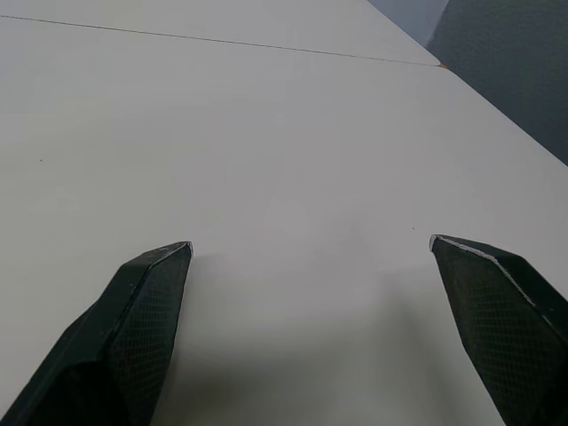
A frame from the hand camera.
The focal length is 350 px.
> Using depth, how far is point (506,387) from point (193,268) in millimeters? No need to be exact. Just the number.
88
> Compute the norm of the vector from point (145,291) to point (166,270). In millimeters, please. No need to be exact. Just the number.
12
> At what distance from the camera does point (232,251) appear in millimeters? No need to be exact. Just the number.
123
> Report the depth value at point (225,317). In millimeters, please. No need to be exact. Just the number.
106
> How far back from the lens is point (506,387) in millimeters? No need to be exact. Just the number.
68
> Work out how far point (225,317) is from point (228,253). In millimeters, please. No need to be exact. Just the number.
24
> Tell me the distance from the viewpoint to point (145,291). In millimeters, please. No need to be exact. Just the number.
68
